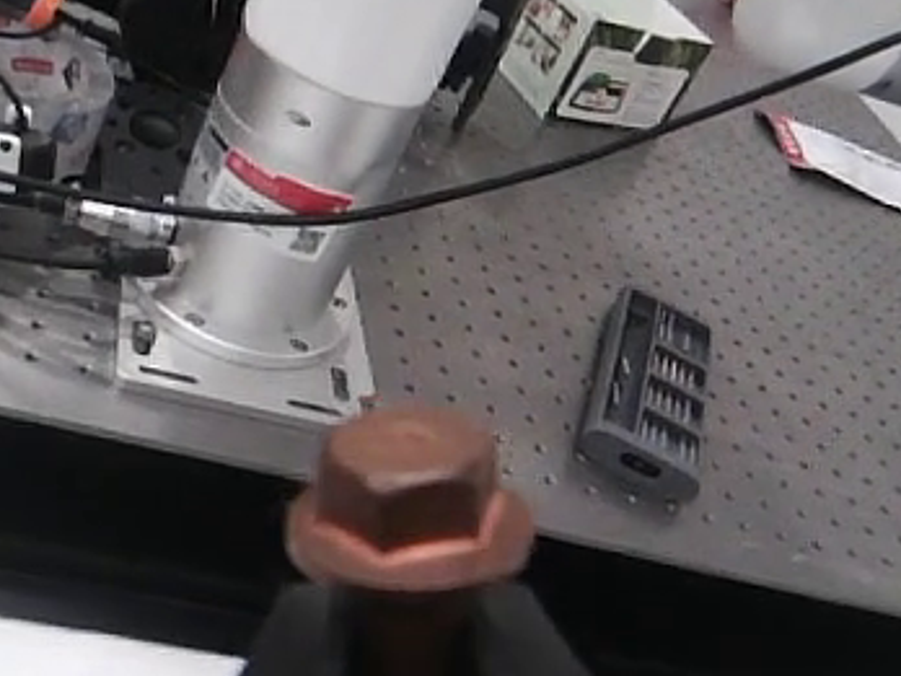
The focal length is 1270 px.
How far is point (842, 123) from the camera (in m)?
1.373
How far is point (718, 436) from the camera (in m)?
0.775
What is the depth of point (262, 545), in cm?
61.9
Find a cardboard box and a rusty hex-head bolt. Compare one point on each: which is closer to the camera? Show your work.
Cardboard box: pixel (604, 50), depth ≈ 104.3 cm
Rusty hex-head bolt: pixel (402, 514), depth ≈ 10.3 cm
Depths: 10.3 < 104.3
Closer: rusty hex-head bolt
